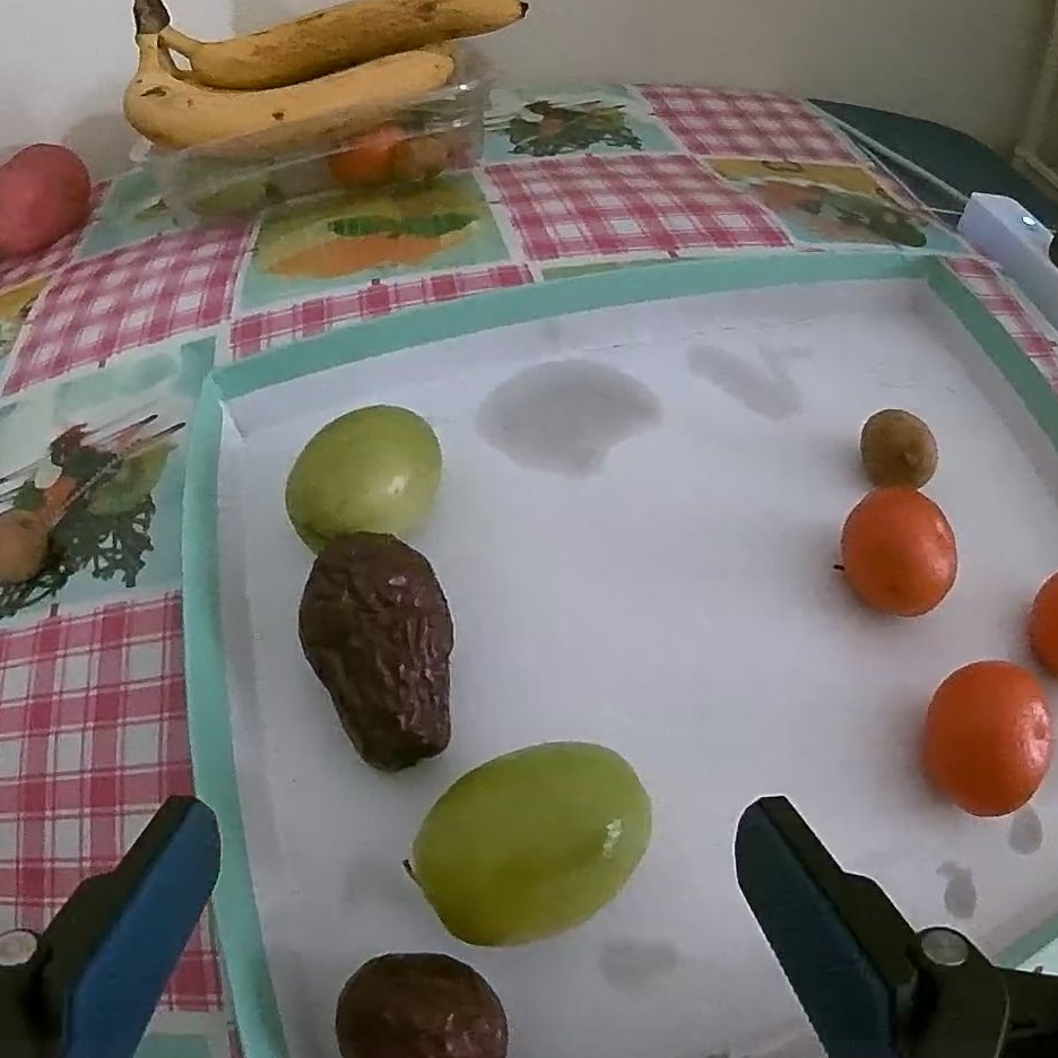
**Question:** Jaw opening for the green fruit at [535, 834]? Answer in mm.
**Answer:** Approximately 49 mm

**Question:** Of the white power strip and the white tray, which sits deeper in the scene?
**Answer:** The white power strip

**Question:** Please report the distance between the lens and the green fruit at [535, 834]. Answer in mm.
**Answer:** Approximately 129 mm

